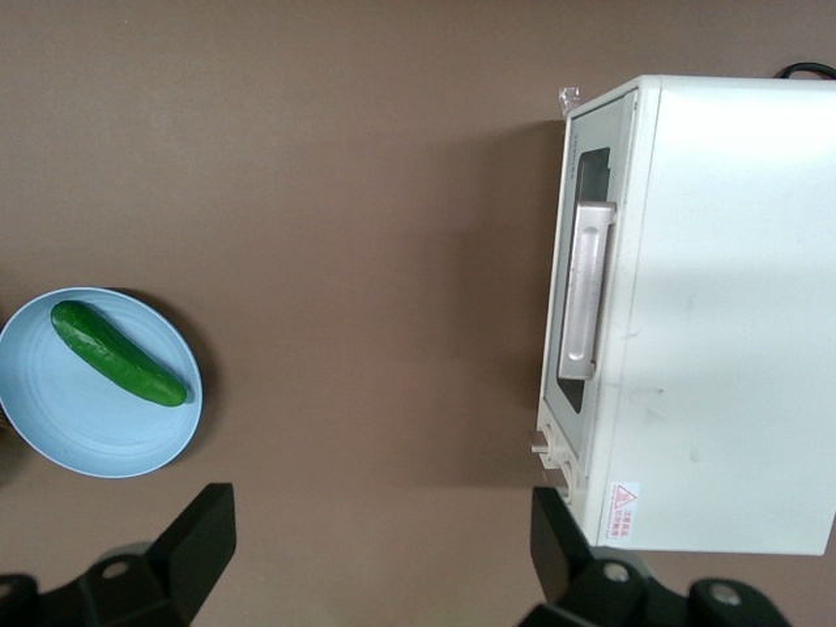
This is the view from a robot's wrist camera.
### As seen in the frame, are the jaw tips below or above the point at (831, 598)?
above

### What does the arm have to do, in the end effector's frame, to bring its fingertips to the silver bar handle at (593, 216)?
right 129 mm, then up 96 mm, then forward 217 mm

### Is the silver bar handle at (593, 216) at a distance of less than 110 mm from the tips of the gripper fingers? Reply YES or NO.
NO

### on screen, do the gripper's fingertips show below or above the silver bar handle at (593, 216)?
below

